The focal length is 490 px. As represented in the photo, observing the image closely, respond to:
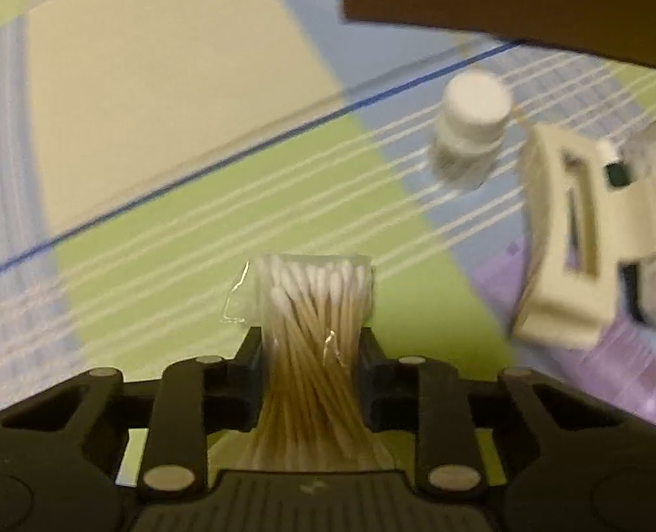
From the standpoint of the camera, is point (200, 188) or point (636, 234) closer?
point (636, 234)

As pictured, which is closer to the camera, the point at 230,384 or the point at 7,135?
the point at 230,384

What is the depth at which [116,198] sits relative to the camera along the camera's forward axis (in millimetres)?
192

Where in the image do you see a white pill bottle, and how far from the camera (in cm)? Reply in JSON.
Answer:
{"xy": [472, 127], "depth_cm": 15.7}

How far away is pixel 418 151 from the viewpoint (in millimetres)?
200

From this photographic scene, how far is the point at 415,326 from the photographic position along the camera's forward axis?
176 millimetres

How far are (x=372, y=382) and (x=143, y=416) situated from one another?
0.165 feet

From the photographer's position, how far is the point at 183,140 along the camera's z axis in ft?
0.66

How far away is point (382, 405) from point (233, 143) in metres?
0.14

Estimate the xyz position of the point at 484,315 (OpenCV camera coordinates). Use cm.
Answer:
(5.9, 1.9, 17.6)

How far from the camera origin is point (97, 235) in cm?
18.7

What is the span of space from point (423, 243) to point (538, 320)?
58 mm

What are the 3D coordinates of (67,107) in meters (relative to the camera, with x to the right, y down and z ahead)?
(-0.129, -0.076, 0.207)

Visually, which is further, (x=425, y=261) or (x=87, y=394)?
(x=425, y=261)

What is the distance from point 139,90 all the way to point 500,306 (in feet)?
0.62

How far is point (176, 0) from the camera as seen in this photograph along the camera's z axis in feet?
0.75

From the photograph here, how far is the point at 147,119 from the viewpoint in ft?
0.67

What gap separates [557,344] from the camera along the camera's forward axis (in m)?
0.15
